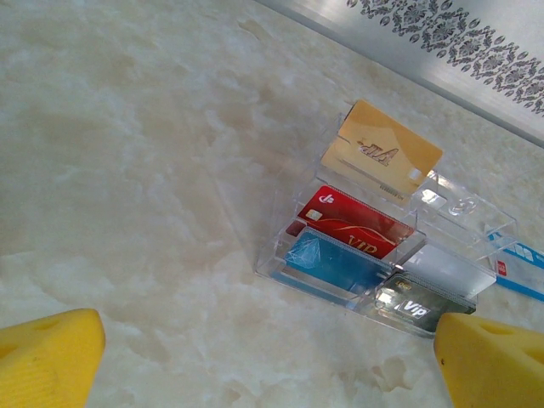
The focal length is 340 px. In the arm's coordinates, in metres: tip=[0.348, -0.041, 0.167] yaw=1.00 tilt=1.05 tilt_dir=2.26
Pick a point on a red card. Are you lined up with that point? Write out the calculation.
Red card: pixel (333, 212)
Going straight down, the gripper lands at: (154, 363)
Offset right in the image ~ 0.102 m
Offset up in the image ~ 0.104 m
Image right, in the arm's axes = (cos(yaw), sin(yaw)) = (cos(1.00), sin(1.00)) = (0.540, 0.841)
Image up, in the arm's axes = (-sin(yaw), cos(yaw)) = (-0.841, 0.540)
Move = offset right * image right + offset up * image up = 0.102 * (0.540, 0.841) + 0.104 * (-0.841, 0.540) = (-0.032, 0.142) m
Target = tip + move = (0.348, -0.041) + (-0.032, 0.142) = (0.316, 0.101) m
Distance to move = sqrt((-0.032)**2 + 0.142**2) = 0.146 m
Lined up (within 0.02 m)? 0.146 >= 0.02, so no
